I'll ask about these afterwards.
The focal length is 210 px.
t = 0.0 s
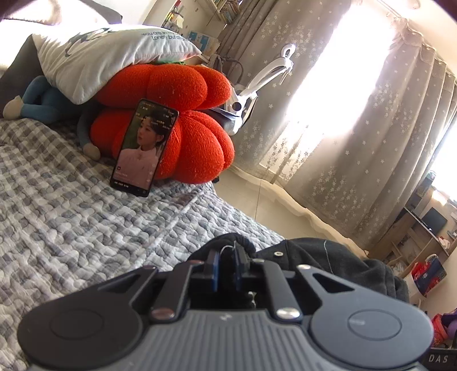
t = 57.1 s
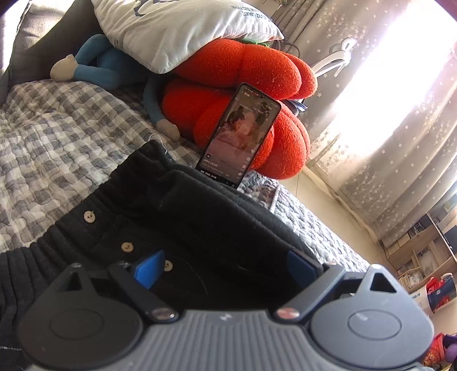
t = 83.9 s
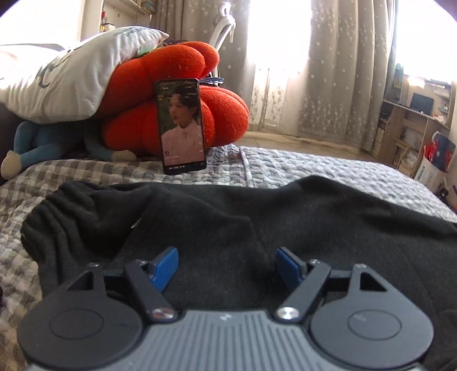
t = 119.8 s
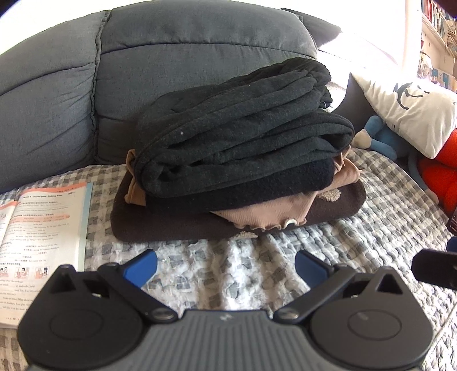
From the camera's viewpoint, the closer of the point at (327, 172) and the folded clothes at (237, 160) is the folded clothes at (237, 160).
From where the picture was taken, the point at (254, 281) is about 24 cm away.
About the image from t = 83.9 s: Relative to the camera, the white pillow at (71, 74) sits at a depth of 27 cm.
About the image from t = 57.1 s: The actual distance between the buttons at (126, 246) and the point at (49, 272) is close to 8 cm.
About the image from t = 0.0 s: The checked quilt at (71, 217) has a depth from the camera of 24 cm.
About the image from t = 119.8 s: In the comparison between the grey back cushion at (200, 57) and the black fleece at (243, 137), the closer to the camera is the black fleece.
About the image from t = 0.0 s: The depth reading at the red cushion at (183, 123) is 43 cm.
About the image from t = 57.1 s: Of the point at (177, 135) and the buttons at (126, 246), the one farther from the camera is the point at (177, 135).
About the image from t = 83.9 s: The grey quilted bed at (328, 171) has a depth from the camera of 39 cm.
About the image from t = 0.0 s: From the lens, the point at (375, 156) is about 163 cm away.
